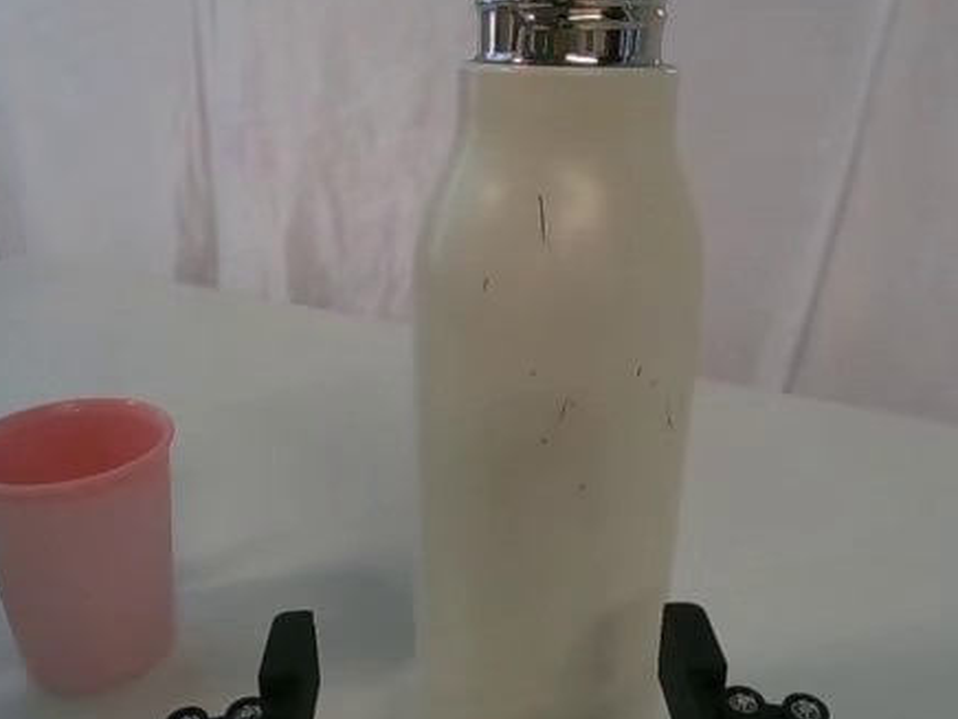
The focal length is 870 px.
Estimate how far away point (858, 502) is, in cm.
41.4
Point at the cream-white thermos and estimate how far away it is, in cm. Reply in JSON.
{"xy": [561, 385], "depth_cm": 17.7}
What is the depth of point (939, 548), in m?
0.38
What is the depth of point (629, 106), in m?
0.17
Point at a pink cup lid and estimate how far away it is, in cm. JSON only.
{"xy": [78, 535], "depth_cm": 26.4}
